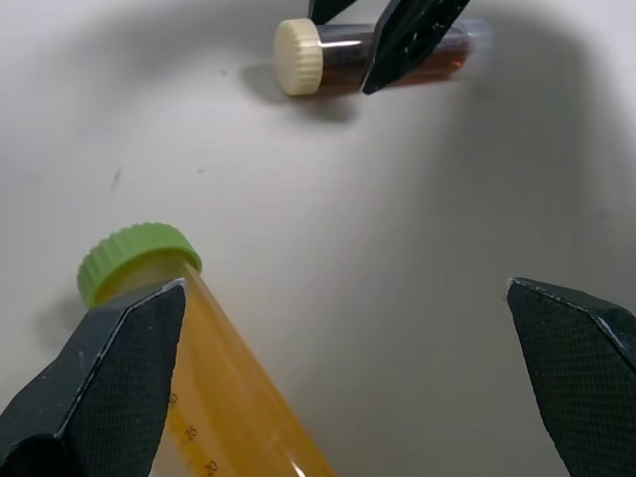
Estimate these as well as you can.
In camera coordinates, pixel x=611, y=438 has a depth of 6.8 cm.
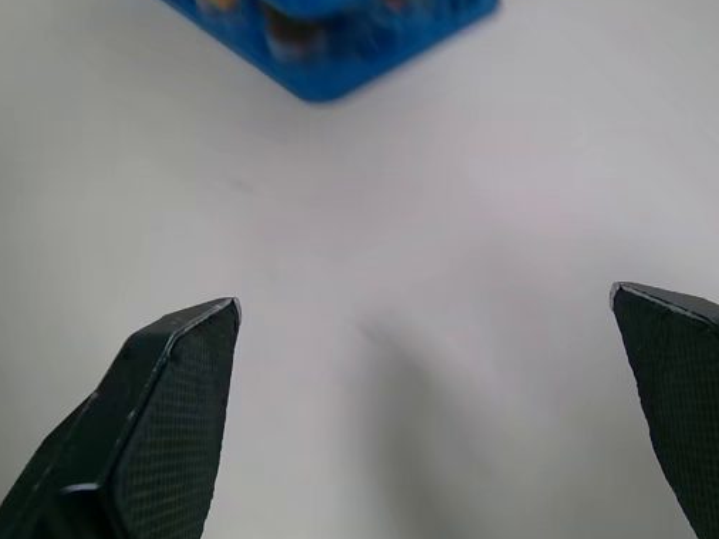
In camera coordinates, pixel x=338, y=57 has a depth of 25.9 cm.
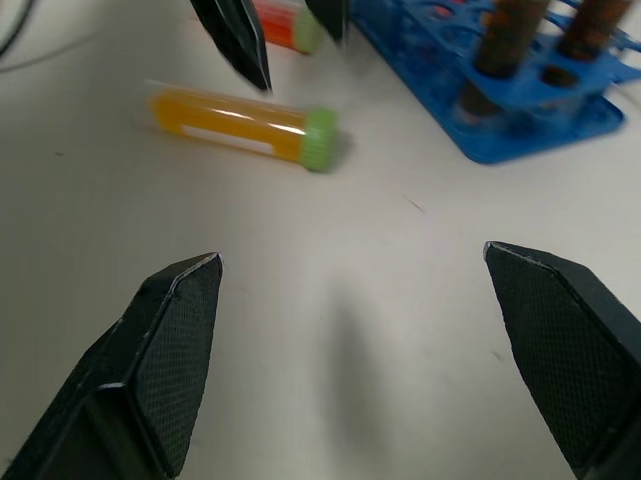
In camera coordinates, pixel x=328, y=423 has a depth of 14.3 cm.
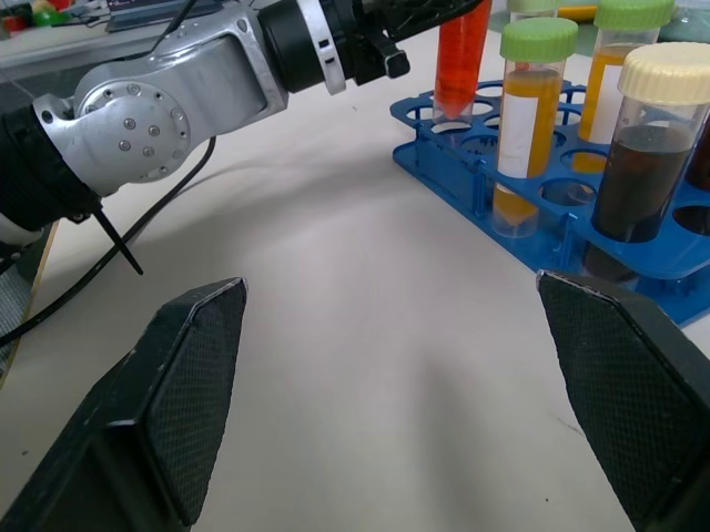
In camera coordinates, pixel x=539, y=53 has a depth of 20.5 cm.
